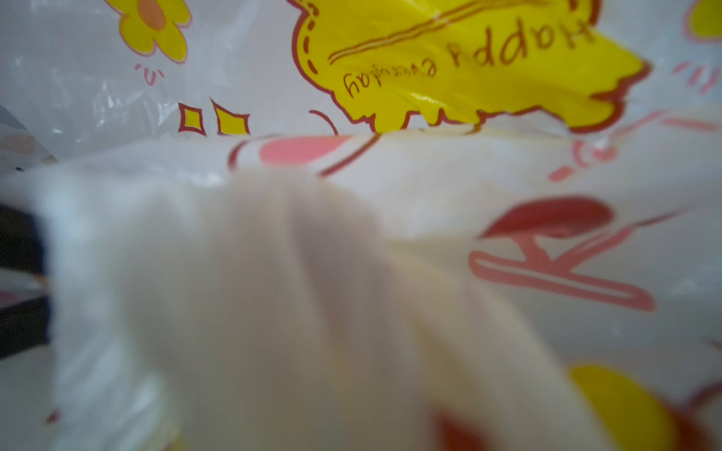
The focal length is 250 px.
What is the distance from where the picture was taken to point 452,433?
61mm

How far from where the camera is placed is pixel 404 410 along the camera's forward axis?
0.068m

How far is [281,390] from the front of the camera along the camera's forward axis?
7.4cm
